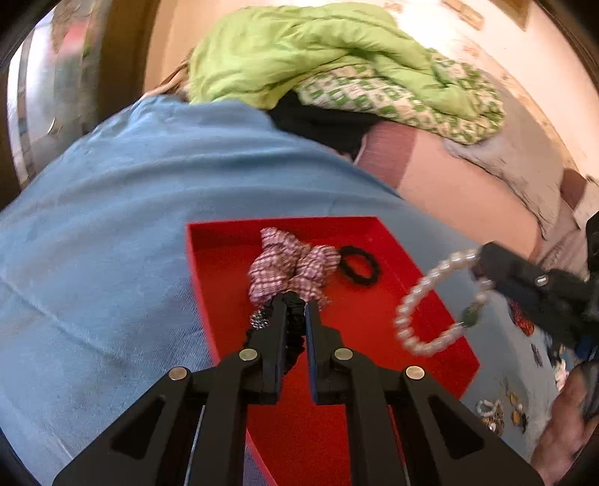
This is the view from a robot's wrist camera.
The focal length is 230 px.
Distance to the red tray at (378, 224) exceeds distance to the pink checked scrunchie at (288, 267) by how much? Tell me briefly.
Just about 10.6 centimeters.
Distance to pixel (365, 252) exceeds distance to the blue cloth at (112, 232) by how much? Tell me briefly.
Just about 10.2 centimeters.
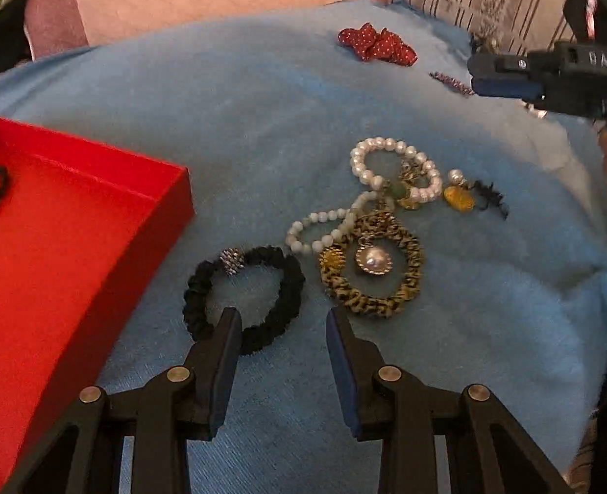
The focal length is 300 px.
Distance to the leopard-print scrunchie at (373, 269) exceeds distance to pixel (206, 360) by how much? Tell me briefly.
Just about 7.1 centimeters.
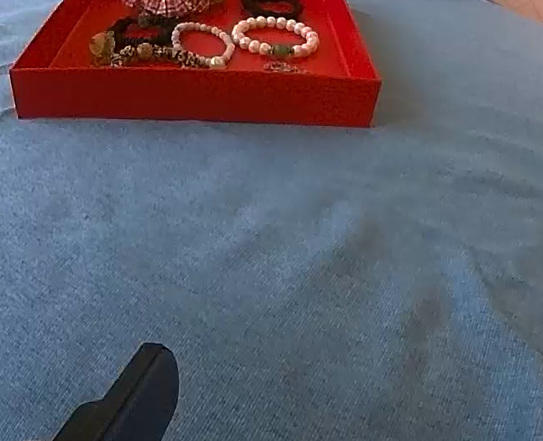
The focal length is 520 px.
Distance to pixel (271, 217) exceeds distance to the blue cloth at (374, 301) by how much? Tell me briefly.
Just about 3.7 centimeters.
